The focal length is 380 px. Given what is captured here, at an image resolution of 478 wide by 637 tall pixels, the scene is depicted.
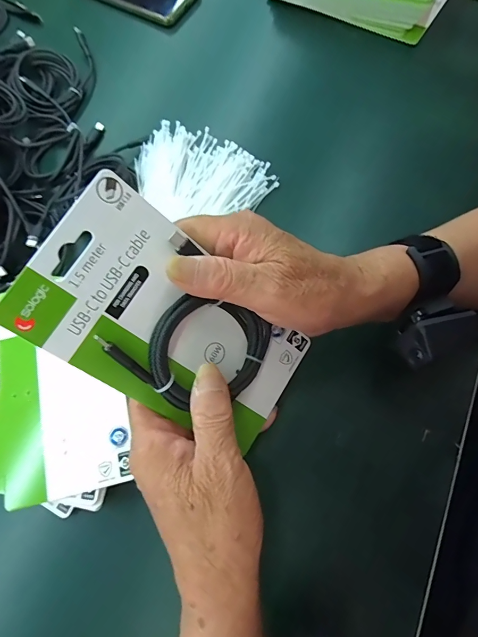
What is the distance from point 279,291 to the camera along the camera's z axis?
217mm

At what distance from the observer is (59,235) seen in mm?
200

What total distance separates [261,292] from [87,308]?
97 millimetres

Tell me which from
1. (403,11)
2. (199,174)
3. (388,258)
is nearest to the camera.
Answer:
(388,258)

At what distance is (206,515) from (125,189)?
18.0 centimetres

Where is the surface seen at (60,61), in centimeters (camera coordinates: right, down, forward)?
(-20.8, -30.0, 45.0)

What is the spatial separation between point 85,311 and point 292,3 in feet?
1.645

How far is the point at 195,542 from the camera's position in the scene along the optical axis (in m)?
0.192

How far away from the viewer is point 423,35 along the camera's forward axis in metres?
0.460

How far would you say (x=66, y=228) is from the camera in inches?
7.93

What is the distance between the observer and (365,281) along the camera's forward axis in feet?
0.807

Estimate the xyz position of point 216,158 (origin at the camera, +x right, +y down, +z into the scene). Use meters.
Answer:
(-0.024, -0.170, 0.407)

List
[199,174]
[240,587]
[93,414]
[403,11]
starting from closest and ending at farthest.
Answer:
[240,587], [93,414], [199,174], [403,11]

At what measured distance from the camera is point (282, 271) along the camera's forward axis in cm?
22.0

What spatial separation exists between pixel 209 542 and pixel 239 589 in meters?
0.028

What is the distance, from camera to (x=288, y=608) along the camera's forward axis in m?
0.279

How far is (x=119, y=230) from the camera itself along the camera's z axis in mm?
214

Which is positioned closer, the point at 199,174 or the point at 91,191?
the point at 91,191

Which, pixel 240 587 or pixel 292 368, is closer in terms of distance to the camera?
pixel 240 587

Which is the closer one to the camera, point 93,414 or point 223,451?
point 223,451

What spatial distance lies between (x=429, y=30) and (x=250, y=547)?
58.7 cm

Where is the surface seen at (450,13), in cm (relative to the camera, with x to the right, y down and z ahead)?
(26.2, -37.7, 47.6)

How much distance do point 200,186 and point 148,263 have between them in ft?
0.649
